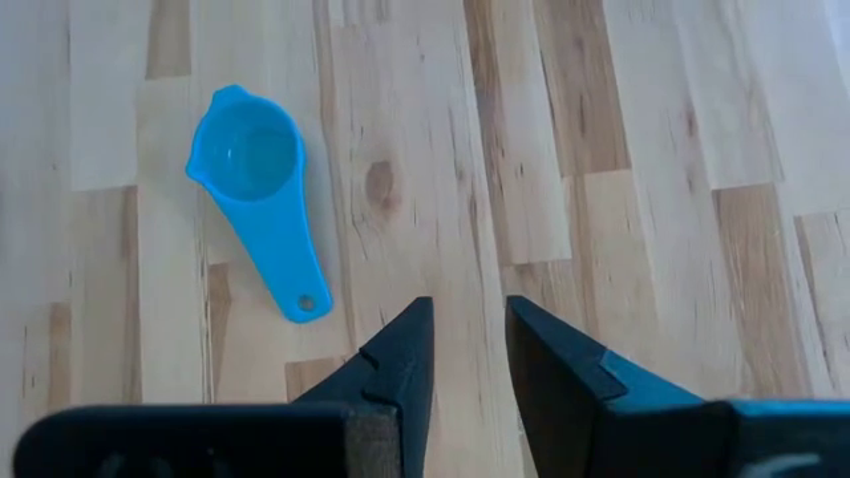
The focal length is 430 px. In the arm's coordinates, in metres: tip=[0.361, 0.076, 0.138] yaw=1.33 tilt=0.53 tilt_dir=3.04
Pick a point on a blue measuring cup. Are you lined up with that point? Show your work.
Blue measuring cup: at (246, 165)
Going straight down, the gripper lands at: (470, 311)
Gap right in the image ≈ -0.132 m
Gap up in the image ≈ 0.085 m
Image right, in the arm's axes = (cos(yaw), sin(yaw)) = (cos(1.33), sin(1.33)) = (0.238, 0.971)
Image up, in the arm's axes = (-sin(yaw), cos(yaw)) = (-0.971, 0.238)
Move = gap right · image right + gap up · image up = -0.132 · (0.238, 0.971) + 0.085 · (-0.971, 0.238) = (-0.114, -0.108) m
Target = tip + move = (0.361, 0.076) + (-0.114, -0.108) = (0.247, -0.032) m
Distance to move = √((-0.114)² + (-0.108)²) = 0.157 m
Lined up (within 0.02 m)? 0.157 ≥ 0.02, so no
